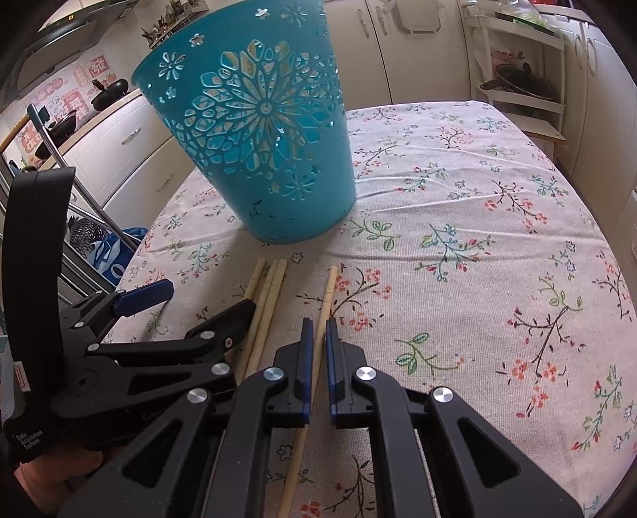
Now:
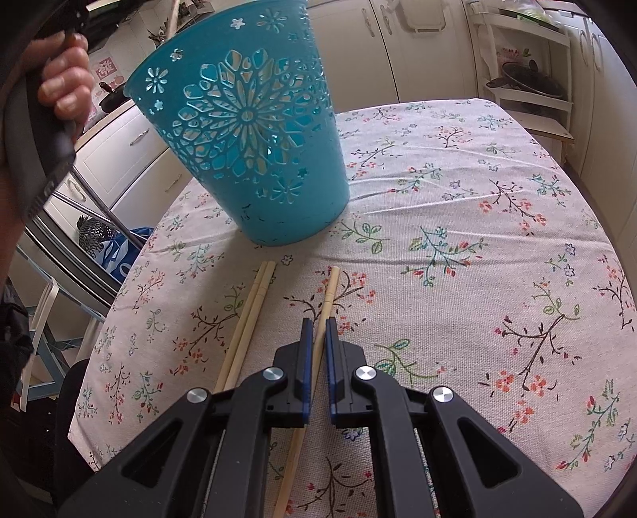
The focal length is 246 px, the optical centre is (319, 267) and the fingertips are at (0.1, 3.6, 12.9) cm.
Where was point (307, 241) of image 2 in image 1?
[317, 239]
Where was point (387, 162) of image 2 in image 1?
[391, 161]
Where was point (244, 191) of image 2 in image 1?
[256, 187]
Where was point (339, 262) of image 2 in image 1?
[351, 259]
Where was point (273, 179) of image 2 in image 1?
[287, 174]
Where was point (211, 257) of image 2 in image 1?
[214, 256]
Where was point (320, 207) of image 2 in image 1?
[330, 204]
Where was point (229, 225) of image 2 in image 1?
[232, 223]
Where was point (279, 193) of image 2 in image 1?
[292, 189]
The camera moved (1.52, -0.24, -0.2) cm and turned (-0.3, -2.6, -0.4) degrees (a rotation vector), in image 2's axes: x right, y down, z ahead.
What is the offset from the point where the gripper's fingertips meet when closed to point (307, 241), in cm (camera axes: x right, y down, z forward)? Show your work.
Same point in image 1: (317, 239)
Lens distortion: small
Without the rotation = (317, 239) rotated by (0.3, 2.6, 0.4) degrees = (328, 238)
Parallax in x = 328 − 307 = 21 px
Pixels from centre = 328 − 319 = 9 px
Depth = (focal length × move right − pixels from centre × move ahead) / parallax = (246 × 1.52 − 9 × (-0.2)) / 21 = (373.92 − (-1.8)) / 21 = 375.72 / 21 = 17.9 cm
Right of the camera = (x − centre x) × depth / focal length = (307 − 319) × 17.9 / 246 = -0.9 cm
Down from the camera = (y − centre y) × depth / focal length = (241 − 267) × 17.9 / 246 = -1.9 cm
Offset = (right, down, depth) − fingertips = (-0.9, -1.9, 17.9) − (0.1, 3.6, 12.9) = (-1.0, -5.5, 5.0) cm
Between the fingers? no
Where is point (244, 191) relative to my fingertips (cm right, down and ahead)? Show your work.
Same point in image 1: (256, 187)
Lens distortion: small
Without the rotation = (256, 187) rotated by (0.3, 2.6, 0.4) degrees = (268, 186)
Parallax in x = 268 − 244 = 24 px
Pixels from centre = 268 − 319 = -51 px
Depth = (focal length × move right − pixels from centre × move ahead) / parallax = (246 × 1.52 − (-51) × (-0.2)) / 24 = (373.92 − 10.2) / 24 = 363.72 / 24 = 15.2 cm
Right of the camera ≈ -5.0 cm
Down from the camera ≈ -5.0 cm
Offset = (right, down, depth) − fingertips = (-5.0, -5.0, 15.2) − (0.1, 3.6, 12.9) = (-5.1, -8.6, 2.3) cm
Between the fingers? no
